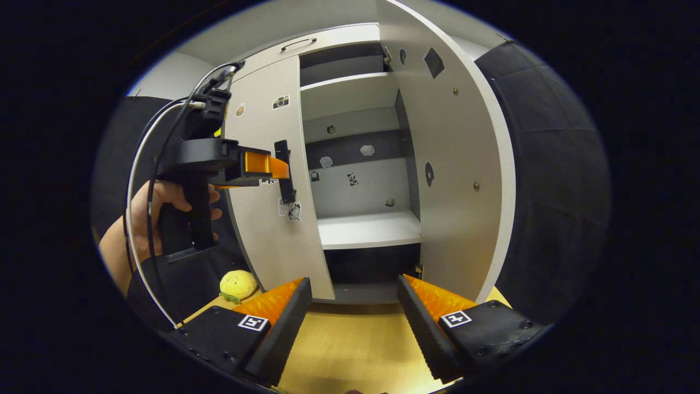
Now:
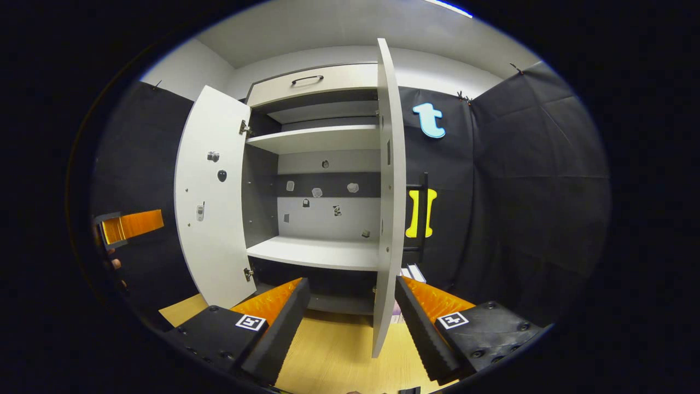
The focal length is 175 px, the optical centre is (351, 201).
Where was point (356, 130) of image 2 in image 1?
[367, 78]
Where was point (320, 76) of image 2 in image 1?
[312, 39]
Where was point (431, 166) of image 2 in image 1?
hidden
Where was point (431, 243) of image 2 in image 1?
hidden
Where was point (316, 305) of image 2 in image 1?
[343, 298]
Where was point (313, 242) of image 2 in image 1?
[330, 220]
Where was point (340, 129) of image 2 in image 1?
[346, 79]
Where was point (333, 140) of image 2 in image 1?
[337, 98]
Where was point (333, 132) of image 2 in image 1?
[338, 84]
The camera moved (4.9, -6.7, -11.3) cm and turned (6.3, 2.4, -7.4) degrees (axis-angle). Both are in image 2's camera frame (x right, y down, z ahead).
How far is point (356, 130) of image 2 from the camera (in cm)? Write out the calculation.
Same point in image 1: (367, 78)
Lens distortion: too large to triangulate
Depth ≈ 50.8 cm
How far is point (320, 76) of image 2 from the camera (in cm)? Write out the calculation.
Same point in image 1: (312, 39)
Lens distortion: too large to triangulate
Depth ≈ 46.5 cm
